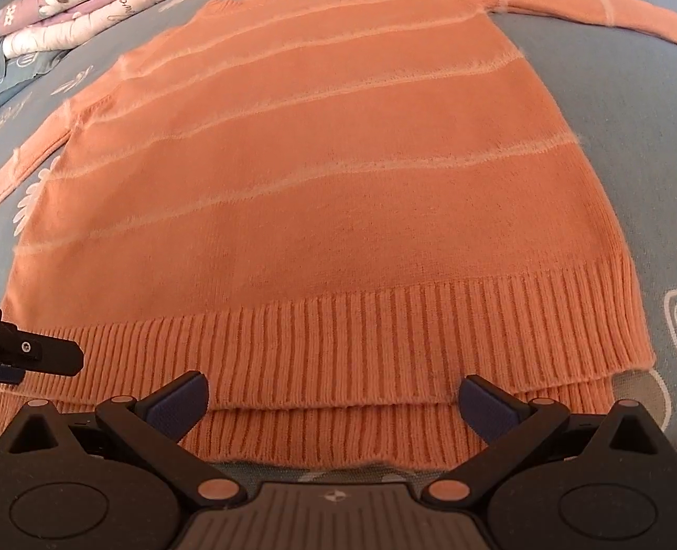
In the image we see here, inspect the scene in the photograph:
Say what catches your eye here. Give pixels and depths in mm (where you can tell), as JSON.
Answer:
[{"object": "orange sweater", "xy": [316, 199], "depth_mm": 216}, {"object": "blue-grey bedsheet", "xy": [662, 146]}]

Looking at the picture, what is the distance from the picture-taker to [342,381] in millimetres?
161

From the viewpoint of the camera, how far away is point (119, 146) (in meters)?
0.310

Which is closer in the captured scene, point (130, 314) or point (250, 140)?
point (130, 314)

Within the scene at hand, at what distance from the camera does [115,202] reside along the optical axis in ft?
0.877

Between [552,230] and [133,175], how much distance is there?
296 millimetres

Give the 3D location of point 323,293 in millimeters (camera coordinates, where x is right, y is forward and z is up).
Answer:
(-7, 186, -9)

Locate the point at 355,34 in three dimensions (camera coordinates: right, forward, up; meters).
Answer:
(0.015, 0.307, 0.218)

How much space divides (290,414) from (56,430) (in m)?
0.110

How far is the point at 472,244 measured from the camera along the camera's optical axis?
0.181 metres

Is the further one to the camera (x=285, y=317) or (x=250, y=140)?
(x=250, y=140)

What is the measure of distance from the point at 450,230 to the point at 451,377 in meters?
0.074

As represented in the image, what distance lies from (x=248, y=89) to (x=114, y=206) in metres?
0.145

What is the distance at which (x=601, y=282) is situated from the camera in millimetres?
154

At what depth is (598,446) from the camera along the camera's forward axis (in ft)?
0.198

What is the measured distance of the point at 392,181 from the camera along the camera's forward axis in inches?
8.30

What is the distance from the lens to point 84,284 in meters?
0.233

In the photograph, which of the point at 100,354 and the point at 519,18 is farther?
the point at 519,18
